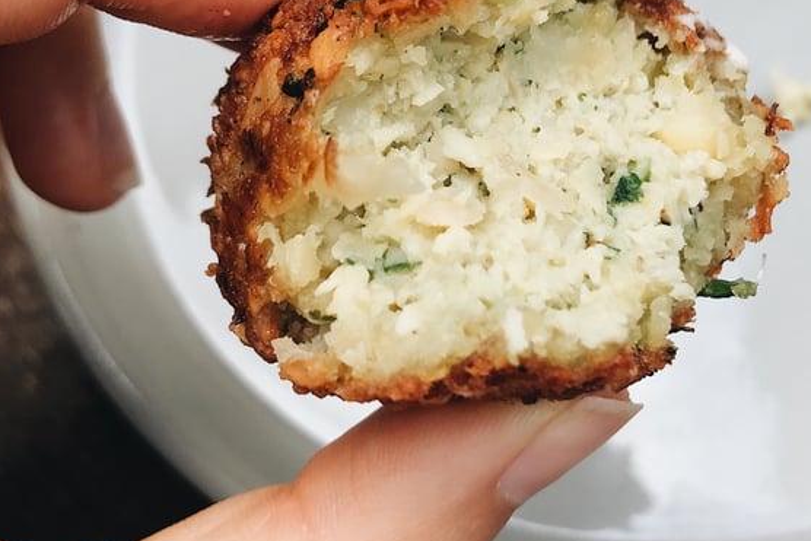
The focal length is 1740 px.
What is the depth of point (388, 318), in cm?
14.8
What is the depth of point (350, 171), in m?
0.15
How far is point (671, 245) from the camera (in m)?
0.15
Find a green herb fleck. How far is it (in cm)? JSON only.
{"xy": [728, 287], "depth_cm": 16.2}
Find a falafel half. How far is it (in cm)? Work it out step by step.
Position in the image: (489, 158)
Endpoints: (222, 285), (730, 48)
Size in pixels = √((730 − 222)² + (285 − 48)²) = 561 px
Actual size ≈ 5.0 cm
Distance = focal length × actual size / size in pixels = 1740 × 5.0 / 561 = 15.5 cm
